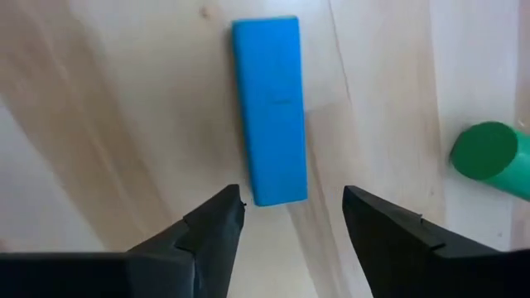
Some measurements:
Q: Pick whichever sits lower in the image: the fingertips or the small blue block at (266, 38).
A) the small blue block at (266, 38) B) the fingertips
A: B) the fingertips
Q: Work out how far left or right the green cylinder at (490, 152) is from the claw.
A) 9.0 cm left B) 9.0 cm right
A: B) 9.0 cm right
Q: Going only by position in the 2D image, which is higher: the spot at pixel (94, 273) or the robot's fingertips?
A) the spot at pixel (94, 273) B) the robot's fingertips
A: B) the robot's fingertips
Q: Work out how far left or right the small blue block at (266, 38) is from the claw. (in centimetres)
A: 1.2 cm left
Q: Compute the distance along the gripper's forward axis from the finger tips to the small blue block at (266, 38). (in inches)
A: 0.6 in
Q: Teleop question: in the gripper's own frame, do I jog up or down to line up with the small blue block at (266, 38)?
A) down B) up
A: B) up
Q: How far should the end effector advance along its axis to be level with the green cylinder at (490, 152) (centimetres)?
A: 1.8 cm
